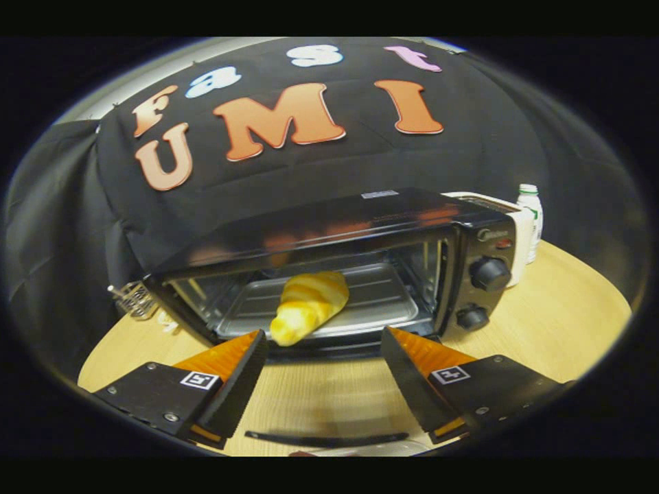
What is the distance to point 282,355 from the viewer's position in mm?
237

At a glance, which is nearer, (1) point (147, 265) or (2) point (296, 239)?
(2) point (296, 239)

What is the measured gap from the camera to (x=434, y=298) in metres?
0.193

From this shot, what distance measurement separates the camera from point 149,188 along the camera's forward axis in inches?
27.18

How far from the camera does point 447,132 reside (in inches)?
23.38

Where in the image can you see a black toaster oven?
(350, 224)

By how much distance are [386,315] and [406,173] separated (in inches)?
23.95

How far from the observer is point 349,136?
0.624 m

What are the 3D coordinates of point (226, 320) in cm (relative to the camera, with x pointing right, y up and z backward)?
(-13.8, -11.1, -26.3)

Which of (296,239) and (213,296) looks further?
(213,296)

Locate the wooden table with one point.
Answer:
[563,322]

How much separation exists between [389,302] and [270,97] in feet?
2.442

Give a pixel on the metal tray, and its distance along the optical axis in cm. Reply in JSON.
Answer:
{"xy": [381, 298], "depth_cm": 26.0}

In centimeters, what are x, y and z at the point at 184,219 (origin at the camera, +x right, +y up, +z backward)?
(-58.3, 13.3, -76.8)

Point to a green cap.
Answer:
[527, 189]

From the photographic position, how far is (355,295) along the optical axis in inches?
10.96

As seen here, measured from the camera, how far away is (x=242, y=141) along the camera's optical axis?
0.627m

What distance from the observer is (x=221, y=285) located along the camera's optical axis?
29.3cm

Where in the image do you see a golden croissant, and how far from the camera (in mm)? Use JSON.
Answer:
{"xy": [309, 307], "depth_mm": 215}

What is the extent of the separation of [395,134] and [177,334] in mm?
854

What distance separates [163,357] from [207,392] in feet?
1.234

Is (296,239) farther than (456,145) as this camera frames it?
No

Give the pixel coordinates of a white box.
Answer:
(519, 240)
